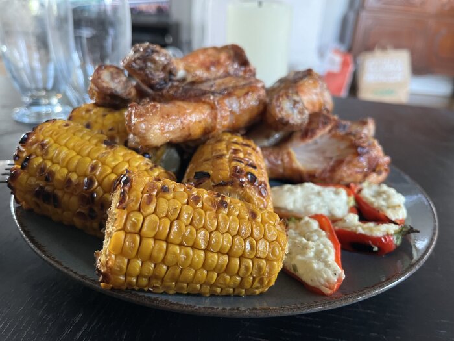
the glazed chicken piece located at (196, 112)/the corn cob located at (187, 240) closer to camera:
The corn cob.
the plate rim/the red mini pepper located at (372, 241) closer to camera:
The plate rim.
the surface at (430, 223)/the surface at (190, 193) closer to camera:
The surface at (190, 193).
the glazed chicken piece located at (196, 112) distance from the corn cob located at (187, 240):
138 millimetres.
